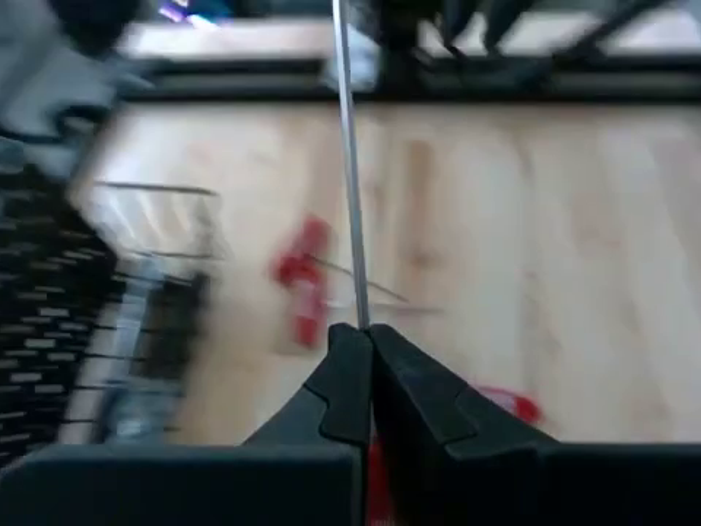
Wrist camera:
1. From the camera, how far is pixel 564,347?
roughly 39.5 centimetres
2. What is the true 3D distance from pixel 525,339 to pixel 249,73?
roughly 47.2 centimetres
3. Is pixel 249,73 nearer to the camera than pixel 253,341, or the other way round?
pixel 253,341
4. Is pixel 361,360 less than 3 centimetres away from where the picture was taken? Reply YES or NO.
NO
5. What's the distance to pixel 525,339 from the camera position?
roughly 40.1 centimetres
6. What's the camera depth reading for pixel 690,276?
roughly 42.2 centimetres
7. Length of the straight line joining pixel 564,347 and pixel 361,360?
roughly 35.8 centimetres
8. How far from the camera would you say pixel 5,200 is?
roughly 30.2 centimetres
